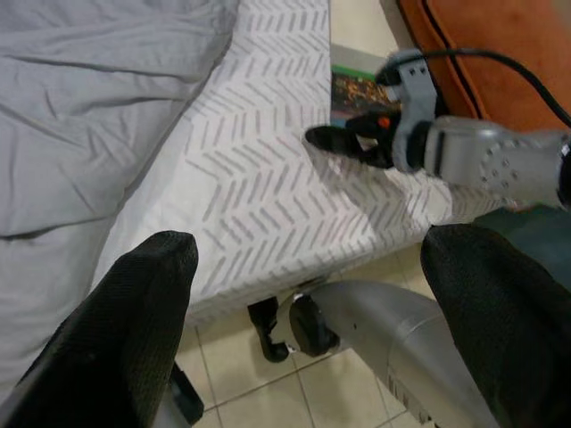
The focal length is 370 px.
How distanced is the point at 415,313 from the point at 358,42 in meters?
0.358

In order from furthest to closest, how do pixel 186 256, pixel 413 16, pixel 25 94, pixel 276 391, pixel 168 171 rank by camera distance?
pixel 276 391, pixel 413 16, pixel 168 171, pixel 25 94, pixel 186 256

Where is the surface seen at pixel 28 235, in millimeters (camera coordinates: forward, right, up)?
(248, -181, -17)

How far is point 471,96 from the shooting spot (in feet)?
1.415

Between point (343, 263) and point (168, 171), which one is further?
point (343, 263)

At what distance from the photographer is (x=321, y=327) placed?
0.478 metres

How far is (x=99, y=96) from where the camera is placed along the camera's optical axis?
0.292 metres

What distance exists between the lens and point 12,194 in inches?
9.62

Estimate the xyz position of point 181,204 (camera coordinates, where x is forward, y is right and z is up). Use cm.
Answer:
(34.7, -10.3, 0.6)

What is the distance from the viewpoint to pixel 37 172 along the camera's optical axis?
0.833 ft

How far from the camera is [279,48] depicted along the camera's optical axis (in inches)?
17.28

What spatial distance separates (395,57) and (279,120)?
5.67 inches

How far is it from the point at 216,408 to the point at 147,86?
2.220ft

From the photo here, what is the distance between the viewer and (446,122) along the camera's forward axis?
1.003 feet

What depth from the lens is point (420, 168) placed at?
33.6 cm

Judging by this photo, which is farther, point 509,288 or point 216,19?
point 216,19

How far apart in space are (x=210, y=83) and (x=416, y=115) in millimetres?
217

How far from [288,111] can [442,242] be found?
1.147ft

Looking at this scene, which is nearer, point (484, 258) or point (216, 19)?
point (484, 258)

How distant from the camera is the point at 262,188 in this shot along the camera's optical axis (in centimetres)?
38.2

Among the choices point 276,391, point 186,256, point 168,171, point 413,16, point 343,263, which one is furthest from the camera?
point 276,391

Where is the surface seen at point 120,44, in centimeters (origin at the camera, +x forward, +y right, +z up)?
(31.8, -14.9, 14.9)

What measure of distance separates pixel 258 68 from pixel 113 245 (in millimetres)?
252
